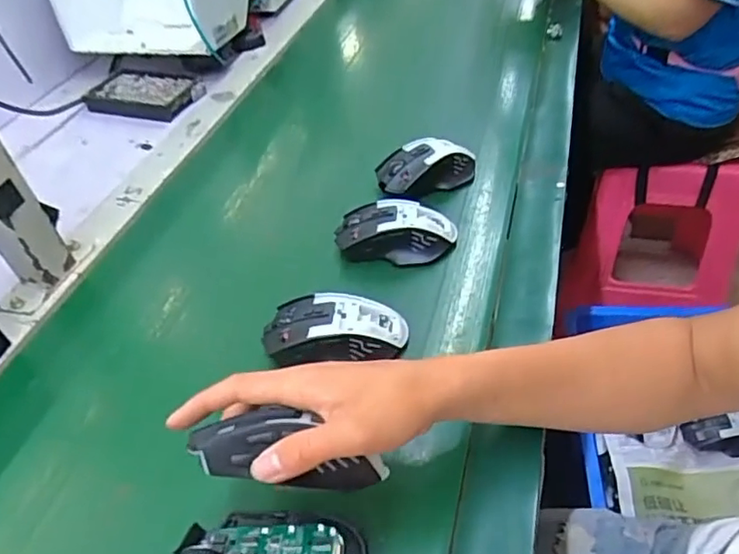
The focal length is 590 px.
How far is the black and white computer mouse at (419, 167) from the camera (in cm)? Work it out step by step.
Endpoints: (376, 179), (475, 157)
Real size ≈ 11.2 cm
Apparent size = √((475 − 376)² + (179 − 157)²) = 101 px
Depth = focal length × real size ÷ apparent size = 590 × 11.2 ÷ 101 = 65.4 cm
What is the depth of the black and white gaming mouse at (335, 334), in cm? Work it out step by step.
Endpoints: (261, 339), (409, 328)
Real size ≈ 12.4 cm
Apparent size = √((409 − 261)² + (339 − 328)²) = 148 px
Depth = focal length × real size ÷ apparent size = 590 × 12.4 ÷ 148 = 49.4 cm
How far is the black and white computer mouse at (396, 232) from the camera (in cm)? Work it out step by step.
Endpoints: (338, 227), (457, 240)
Real size ≈ 11.7 cm
Apparent size = √((457 − 338)² + (240 − 227)²) = 120 px
Depth = focal length × real size ÷ apparent size = 590 × 11.7 ÷ 120 = 57.5 cm
